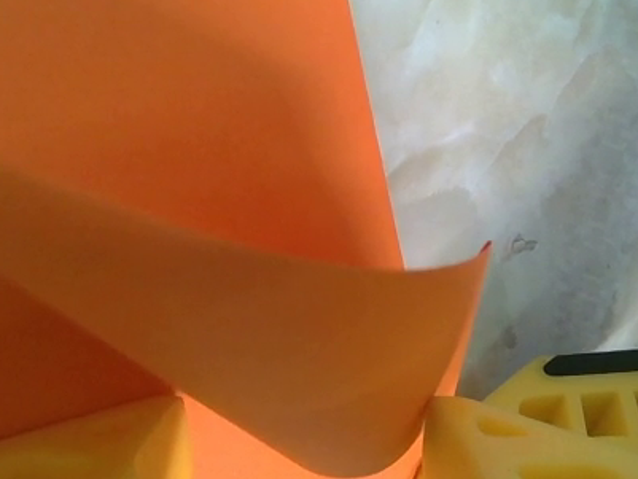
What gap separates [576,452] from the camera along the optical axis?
0.245 ft

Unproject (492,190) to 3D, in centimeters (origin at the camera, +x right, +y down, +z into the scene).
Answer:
(3.7, -1.1, 13.5)

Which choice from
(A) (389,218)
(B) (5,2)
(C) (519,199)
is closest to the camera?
(B) (5,2)

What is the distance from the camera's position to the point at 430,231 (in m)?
0.124

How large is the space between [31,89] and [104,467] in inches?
1.63

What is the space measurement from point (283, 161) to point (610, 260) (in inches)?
5.46

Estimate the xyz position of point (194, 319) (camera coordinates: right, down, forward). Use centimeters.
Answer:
(-1.6, 1.0, 8.1)

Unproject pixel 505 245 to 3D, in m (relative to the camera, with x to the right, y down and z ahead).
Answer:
(0.043, 0.001, 0.146)

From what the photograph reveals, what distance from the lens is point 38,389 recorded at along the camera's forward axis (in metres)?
0.073

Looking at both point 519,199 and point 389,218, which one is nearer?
point 389,218

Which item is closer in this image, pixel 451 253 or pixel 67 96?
pixel 67 96

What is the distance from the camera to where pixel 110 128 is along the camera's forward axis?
0.234ft

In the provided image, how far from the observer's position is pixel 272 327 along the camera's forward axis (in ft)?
0.292

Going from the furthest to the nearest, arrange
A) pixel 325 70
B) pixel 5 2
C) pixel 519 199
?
pixel 519 199 → pixel 325 70 → pixel 5 2

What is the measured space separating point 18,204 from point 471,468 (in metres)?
0.057

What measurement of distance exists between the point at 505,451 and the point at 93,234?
0.053 meters

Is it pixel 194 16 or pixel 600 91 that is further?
pixel 600 91

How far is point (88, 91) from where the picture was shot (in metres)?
0.068

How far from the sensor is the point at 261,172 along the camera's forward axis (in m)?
0.089

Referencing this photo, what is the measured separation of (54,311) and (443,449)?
2.05 inches

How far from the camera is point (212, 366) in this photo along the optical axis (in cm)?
8.6

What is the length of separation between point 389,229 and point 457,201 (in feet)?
0.069

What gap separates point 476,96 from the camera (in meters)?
0.121
